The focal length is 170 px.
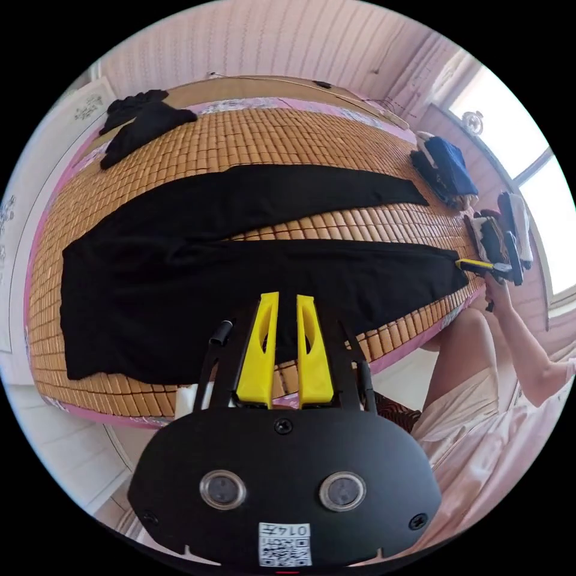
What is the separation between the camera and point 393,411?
401mm

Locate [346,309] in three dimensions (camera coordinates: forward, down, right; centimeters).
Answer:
(30.8, 2.8, 10.6)

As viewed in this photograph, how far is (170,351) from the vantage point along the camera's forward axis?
0.752 feet

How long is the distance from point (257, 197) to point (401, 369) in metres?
1.554

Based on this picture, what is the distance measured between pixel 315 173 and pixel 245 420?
1.655 ft

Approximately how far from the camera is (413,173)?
55.0 centimetres

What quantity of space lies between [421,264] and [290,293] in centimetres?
38.5

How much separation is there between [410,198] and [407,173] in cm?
22.0

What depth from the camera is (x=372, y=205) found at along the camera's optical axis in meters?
0.403

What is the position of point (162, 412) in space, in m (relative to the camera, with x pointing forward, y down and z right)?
(0.212, 0.218, -0.238)

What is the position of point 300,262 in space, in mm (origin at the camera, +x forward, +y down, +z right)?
(310, -60, 20)

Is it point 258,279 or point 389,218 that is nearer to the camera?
point 258,279

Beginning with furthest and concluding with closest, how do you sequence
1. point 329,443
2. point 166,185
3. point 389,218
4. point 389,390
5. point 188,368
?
1. point 389,390
2. point 389,218
3. point 166,185
4. point 188,368
5. point 329,443

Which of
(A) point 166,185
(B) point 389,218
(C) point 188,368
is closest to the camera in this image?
(C) point 188,368

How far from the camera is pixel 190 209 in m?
0.291

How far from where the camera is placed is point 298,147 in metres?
0.415

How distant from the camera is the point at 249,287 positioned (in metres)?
0.279

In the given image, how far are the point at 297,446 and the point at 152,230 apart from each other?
0.400 metres

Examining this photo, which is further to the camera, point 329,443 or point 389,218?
point 389,218

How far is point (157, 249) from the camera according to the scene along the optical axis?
25.5 cm

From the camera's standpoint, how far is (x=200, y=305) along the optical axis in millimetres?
256

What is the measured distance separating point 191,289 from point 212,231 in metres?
0.119

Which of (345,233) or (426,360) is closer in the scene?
(345,233)
